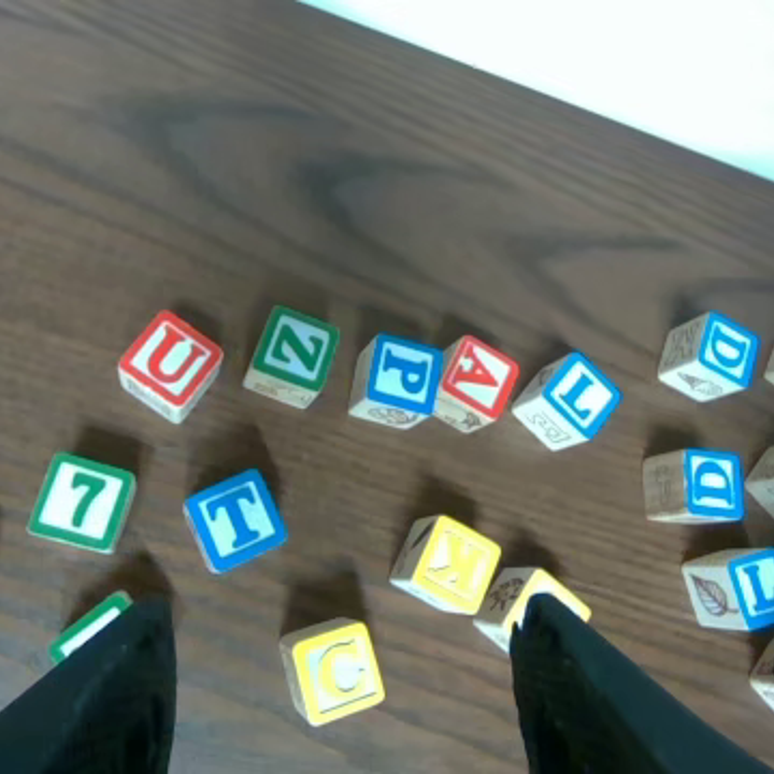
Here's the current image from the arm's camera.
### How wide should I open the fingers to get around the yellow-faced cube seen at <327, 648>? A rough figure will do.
Around 0.03 m, I'd say.

